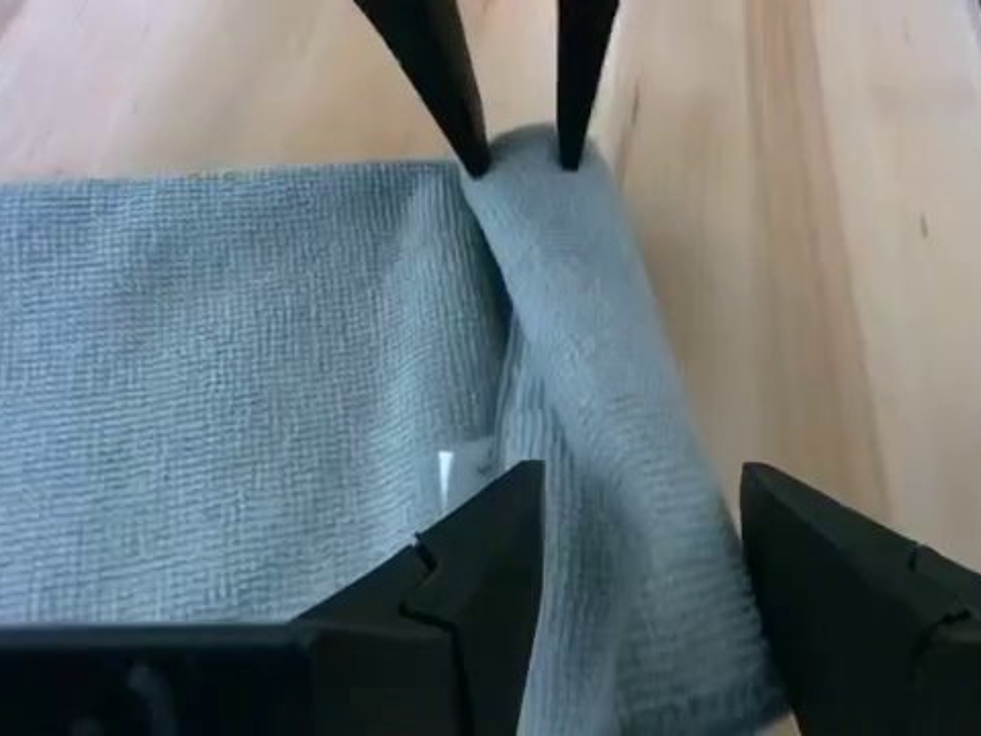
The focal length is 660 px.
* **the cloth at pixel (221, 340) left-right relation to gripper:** Left.
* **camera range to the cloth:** 14.6 cm.
